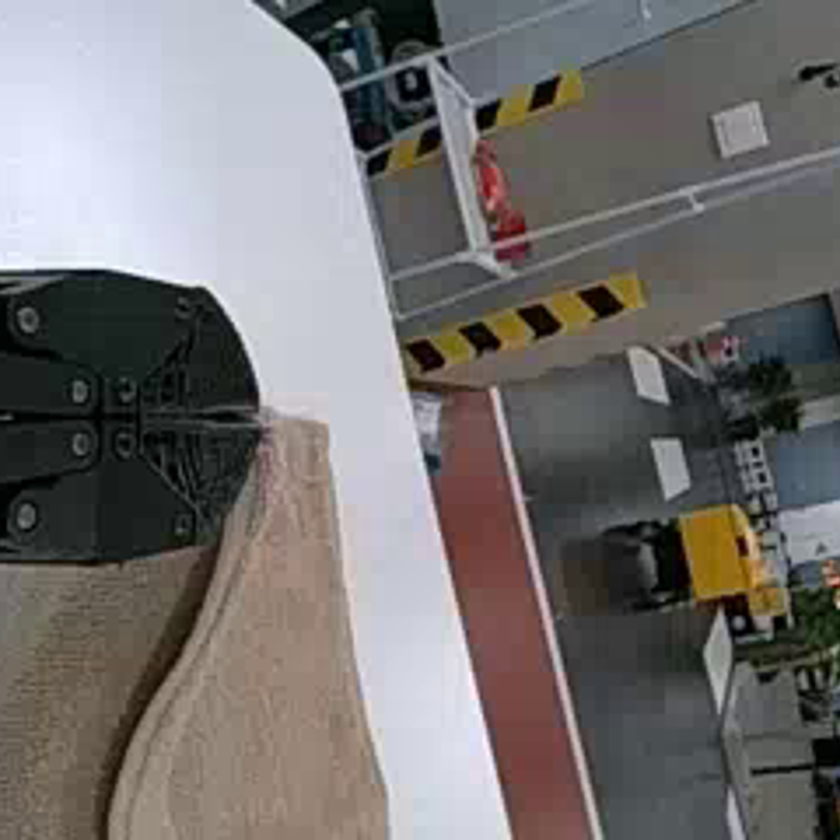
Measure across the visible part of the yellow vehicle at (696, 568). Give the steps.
True size ≈ 53.8 cm
Opposite edges: (696, 512), (696, 600)
Size in pixels = 600 − 512 = 88 px
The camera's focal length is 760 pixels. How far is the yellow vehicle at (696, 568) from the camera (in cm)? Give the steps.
Depth = focal length × true size ÷ size in pixels = 760 × 53.8 ÷ 88 = 464.6 cm
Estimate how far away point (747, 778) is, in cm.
629.1
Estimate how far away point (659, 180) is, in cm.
208.5
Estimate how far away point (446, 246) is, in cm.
230.1
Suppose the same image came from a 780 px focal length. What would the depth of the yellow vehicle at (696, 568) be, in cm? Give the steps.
Depth = focal length × true size ÷ size in pixels = 780 × 53.8 ÷ 88 = 476.9 cm
